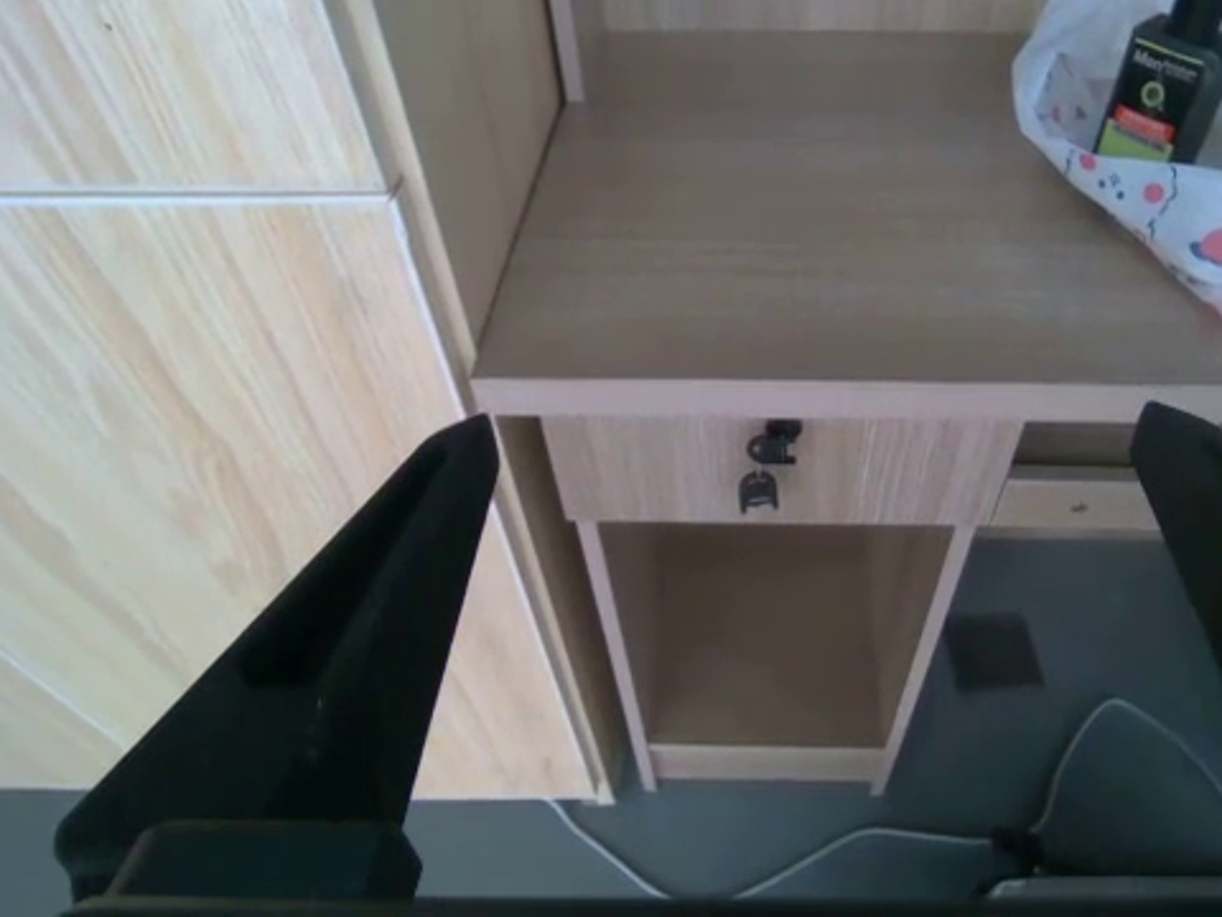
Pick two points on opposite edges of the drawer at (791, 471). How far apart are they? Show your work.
Real span ≈ 28.9 cm
Opposite edges: (555, 469), (1003, 473)
Span in pixels = √((1003 - 555)² + (473 - 469)²) = 448 px
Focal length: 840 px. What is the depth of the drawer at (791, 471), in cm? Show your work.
Depth = focal length × real span / span in pixels = 840 × 28.9 / 448 = 54.2 cm
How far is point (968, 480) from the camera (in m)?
0.54
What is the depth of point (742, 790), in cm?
100.7
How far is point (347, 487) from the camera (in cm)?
53.4
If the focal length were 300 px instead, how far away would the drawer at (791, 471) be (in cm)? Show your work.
Depth = focal length × real span / span in pixels = 300 × 28.9 / 448 = 19.4 cm
